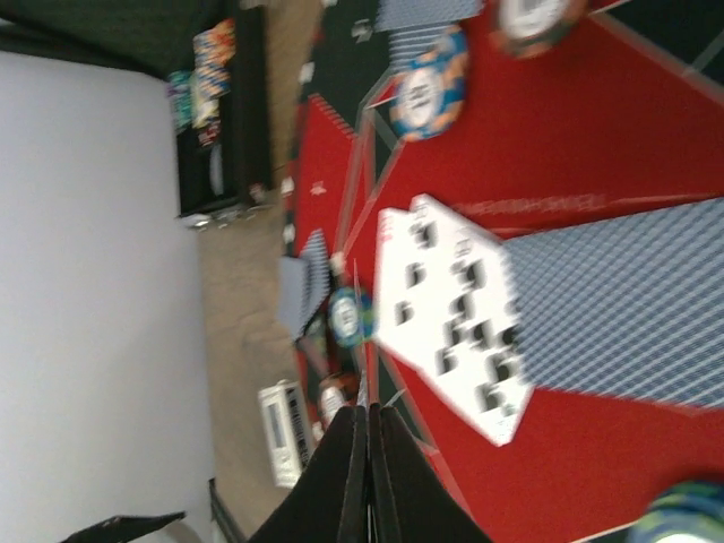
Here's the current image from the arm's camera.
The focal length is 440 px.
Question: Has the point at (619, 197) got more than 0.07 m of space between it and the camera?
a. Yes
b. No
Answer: a

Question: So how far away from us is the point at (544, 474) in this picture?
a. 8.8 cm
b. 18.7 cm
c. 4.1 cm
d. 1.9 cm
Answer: b

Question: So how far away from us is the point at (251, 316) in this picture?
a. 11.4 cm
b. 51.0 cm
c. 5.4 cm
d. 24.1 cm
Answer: b

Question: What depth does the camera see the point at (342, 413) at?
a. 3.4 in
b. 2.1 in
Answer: a

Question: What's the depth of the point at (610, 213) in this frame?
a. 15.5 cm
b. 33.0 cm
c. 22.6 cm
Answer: a

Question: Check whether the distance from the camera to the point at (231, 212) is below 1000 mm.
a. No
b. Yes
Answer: b

